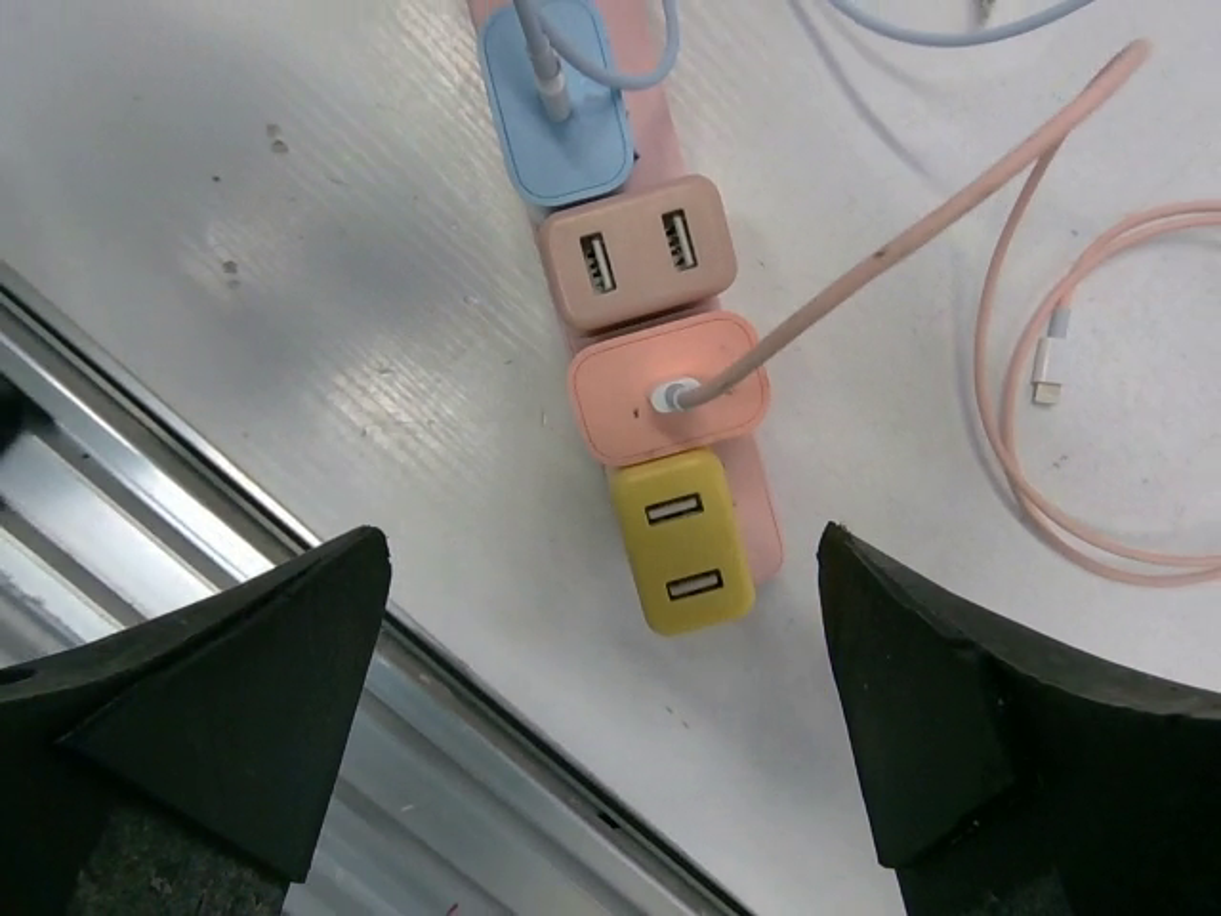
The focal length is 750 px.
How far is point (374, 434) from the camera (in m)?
0.235
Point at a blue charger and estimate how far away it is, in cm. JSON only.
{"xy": [565, 163], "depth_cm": 15.9}
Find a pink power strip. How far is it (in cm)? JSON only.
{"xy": [659, 161], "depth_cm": 20.1}
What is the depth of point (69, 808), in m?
0.066
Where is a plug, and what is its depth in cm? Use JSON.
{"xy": [634, 256], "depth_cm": 15.9}
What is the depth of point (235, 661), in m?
0.093
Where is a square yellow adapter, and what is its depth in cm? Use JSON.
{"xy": [672, 500], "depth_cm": 16.5}
